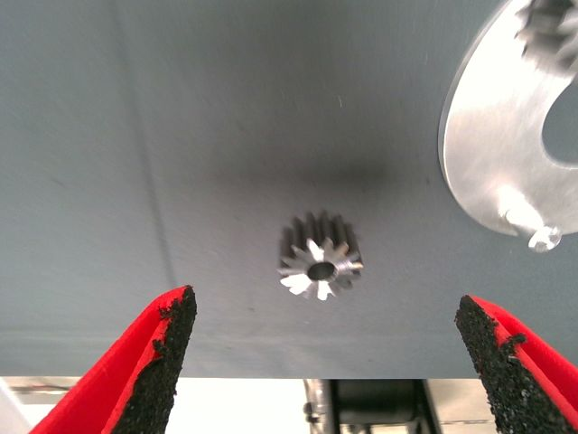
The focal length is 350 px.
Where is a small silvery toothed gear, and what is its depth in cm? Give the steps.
Pixel: (321, 262)
Opposite edges: (307, 215), (327, 296)
Apparent size = sqrt((327 - 307)**2 + (296 - 215)**2) = 83 px
Physical size ~ 4.4 cm
Depth = focal length * physical size / apparent size = 350 * 4.4 / 83 = 18.6 cm
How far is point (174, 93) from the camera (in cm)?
14.4
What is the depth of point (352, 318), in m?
0.23
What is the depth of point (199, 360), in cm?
25.8
